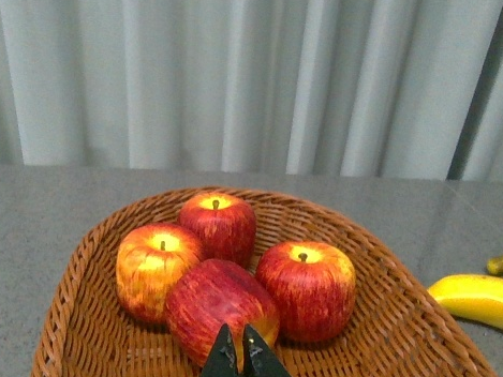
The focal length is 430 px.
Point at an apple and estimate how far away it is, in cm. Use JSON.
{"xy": [308, 276], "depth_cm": 28.2}
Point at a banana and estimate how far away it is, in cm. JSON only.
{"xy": [493, 301], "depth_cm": 34.0}
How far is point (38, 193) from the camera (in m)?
0.566
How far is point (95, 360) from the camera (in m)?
0.267
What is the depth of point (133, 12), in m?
0.536
